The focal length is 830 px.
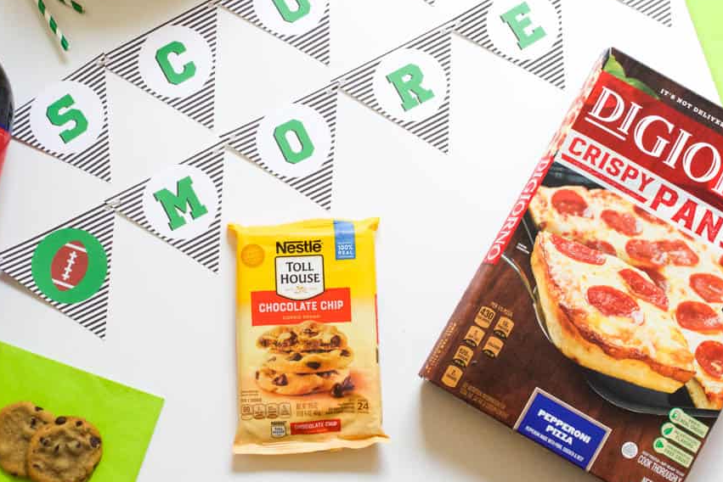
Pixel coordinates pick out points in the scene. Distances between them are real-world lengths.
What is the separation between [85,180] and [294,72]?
28 cm

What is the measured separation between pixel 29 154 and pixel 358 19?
433 mm

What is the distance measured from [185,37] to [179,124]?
0.11 meters

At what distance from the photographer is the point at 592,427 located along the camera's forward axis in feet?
3.11

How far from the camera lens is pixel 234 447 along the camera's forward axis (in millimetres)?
970

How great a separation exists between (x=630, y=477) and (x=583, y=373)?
13 centimetres

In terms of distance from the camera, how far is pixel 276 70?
1.02 metres

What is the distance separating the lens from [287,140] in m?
1.01

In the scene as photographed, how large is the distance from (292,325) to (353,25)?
0.38m

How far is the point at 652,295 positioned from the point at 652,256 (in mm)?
45

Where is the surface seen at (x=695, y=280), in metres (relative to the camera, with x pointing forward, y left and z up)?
(0.96, -0.38, -0.05)

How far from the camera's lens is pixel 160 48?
101 centimetres

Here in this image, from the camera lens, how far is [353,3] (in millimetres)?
1035

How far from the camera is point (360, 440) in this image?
98cm

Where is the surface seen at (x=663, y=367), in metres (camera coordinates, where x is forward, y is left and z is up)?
(0.94, -0.34, -0.14)

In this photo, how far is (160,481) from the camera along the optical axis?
3.18ft

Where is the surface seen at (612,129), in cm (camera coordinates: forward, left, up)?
(96, -29, 13)

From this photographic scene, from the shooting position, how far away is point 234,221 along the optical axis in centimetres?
100
